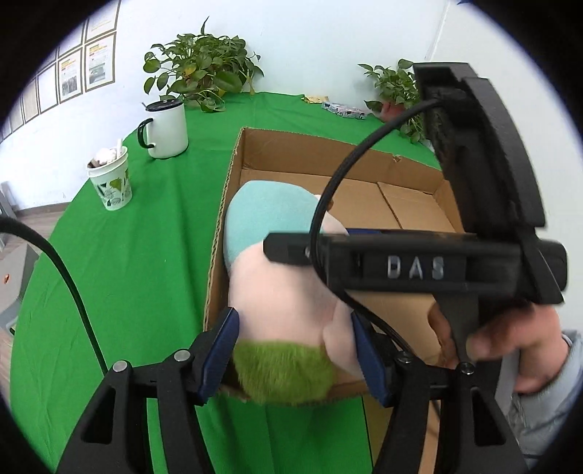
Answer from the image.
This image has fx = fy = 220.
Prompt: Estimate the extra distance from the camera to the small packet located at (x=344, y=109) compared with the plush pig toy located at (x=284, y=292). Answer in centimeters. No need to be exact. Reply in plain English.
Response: Estimated 66 centimetres.

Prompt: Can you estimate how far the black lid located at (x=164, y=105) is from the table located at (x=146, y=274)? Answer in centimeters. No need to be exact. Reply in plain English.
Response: Somewhere around 32 centimetres.

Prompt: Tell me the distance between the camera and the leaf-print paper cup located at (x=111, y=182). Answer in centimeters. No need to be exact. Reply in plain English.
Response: It's about 23 centimetres away.

